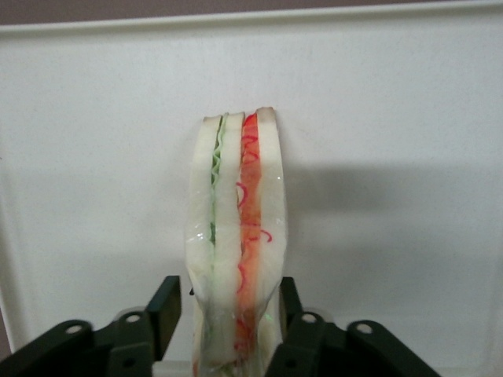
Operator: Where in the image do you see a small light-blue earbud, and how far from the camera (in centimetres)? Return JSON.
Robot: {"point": null, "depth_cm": null}
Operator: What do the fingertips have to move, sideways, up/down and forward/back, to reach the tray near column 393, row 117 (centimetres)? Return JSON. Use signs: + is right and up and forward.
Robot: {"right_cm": 10.1, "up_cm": 9.4, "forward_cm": 4.4}
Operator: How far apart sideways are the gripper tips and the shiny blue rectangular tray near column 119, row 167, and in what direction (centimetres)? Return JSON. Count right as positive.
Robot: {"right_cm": null}
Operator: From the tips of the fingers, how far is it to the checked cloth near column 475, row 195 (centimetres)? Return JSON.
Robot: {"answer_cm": null}
